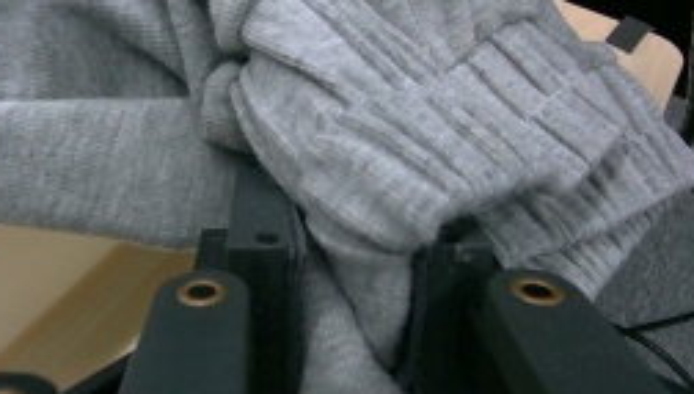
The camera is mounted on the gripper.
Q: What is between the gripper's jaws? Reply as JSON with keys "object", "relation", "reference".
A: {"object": "grey knitted fabric", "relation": "between", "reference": "dark gripper jaws"}
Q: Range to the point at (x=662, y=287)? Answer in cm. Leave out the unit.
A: 120.9
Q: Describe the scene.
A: A dark gripper with brass-coloured rings on its fingers has a bunched grey knitted garment with ribbed edging between its jaws. The garment lies over a light wood-coloured surface. A dark grey floor-like area and black cables are visible at the right.
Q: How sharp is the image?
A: Slightly soft and low resolution
